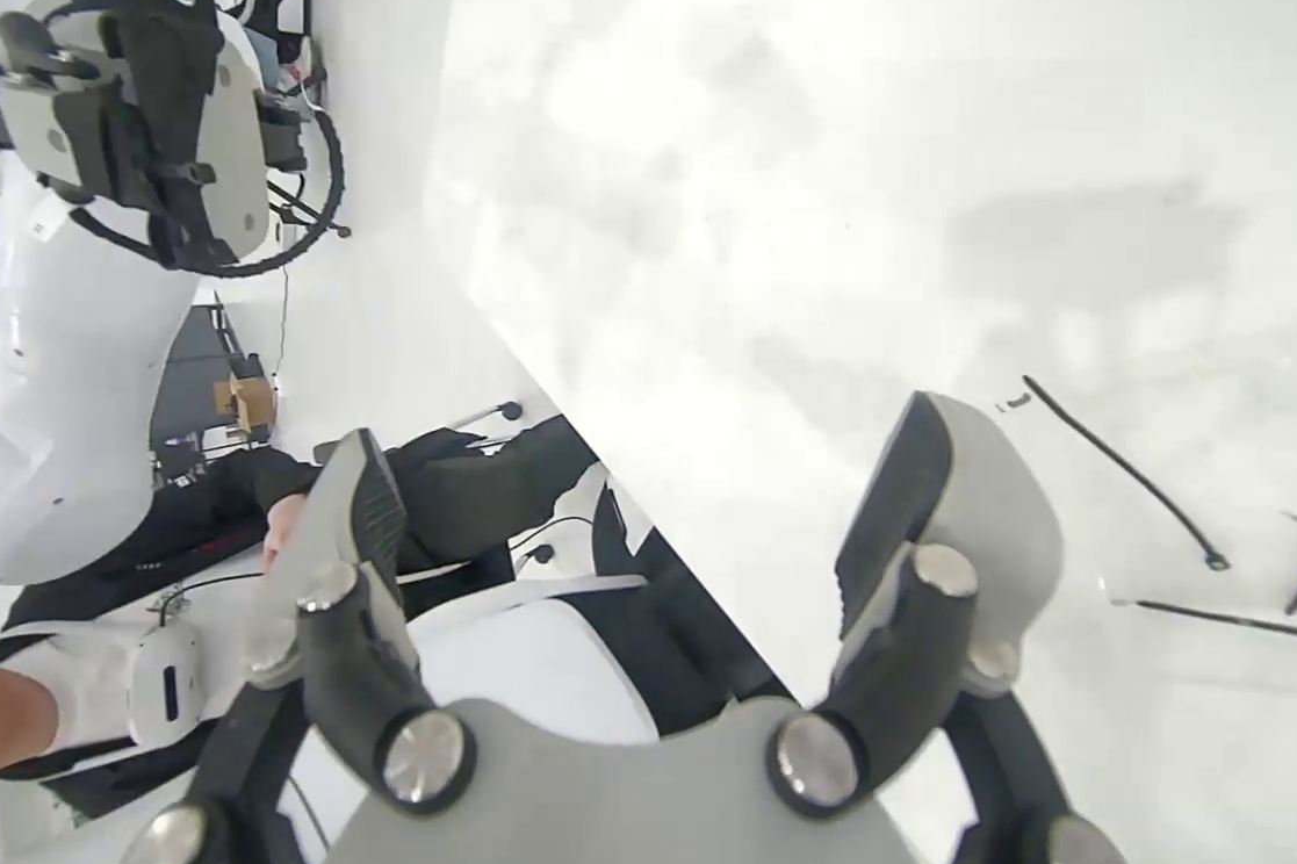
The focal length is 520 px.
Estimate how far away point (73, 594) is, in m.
0.730
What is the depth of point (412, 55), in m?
1.825
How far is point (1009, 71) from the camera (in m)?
0.187
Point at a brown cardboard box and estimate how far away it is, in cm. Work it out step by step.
Location: (252, 398)
Edge pixels: (216, 404), (274, 404)
Apparent size = 274 - 216 = 58 px
Real size ≈ 41.8 cm
Depth = focal length × real size / apparent size = 520 × 41.8 / 58 = 374.8 cm
